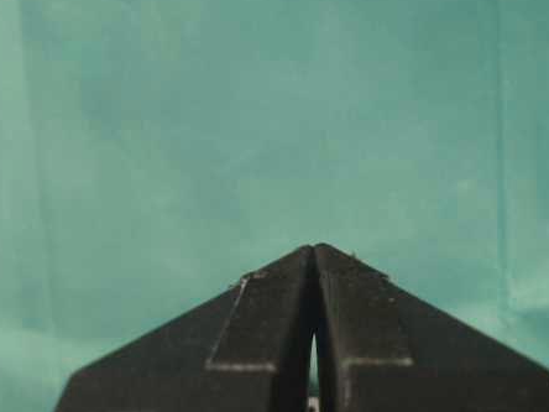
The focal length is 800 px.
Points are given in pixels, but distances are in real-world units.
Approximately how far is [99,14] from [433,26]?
13.9 cm

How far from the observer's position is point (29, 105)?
350 mm

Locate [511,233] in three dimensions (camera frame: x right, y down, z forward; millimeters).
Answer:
(103, 12, 346)

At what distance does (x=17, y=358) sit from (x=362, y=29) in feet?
0.689

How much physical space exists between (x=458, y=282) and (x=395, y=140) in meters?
0.070

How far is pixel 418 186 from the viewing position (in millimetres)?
346

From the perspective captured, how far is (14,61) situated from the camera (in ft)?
1.138

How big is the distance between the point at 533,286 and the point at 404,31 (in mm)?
124

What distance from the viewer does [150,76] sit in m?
0.344

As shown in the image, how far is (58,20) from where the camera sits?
341 millimetres

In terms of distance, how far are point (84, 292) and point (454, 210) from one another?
0.546 ft

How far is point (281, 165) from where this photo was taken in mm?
347

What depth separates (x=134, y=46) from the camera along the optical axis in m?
0.342

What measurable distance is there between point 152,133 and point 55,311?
0.091 metres

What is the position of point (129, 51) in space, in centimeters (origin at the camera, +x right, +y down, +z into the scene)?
(-6.1, -6.5, 34.3)

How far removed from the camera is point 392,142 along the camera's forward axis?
0.343 metres

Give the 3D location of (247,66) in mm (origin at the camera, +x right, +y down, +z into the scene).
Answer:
(-11, -59, 341)

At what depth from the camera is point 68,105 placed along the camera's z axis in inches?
13.63
